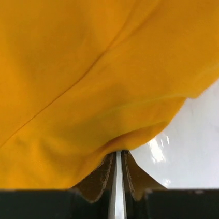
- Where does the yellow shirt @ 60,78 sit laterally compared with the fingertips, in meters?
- Should be 0.039m left.
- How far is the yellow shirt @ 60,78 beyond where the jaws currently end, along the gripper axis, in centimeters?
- Around 3.4cm forward.
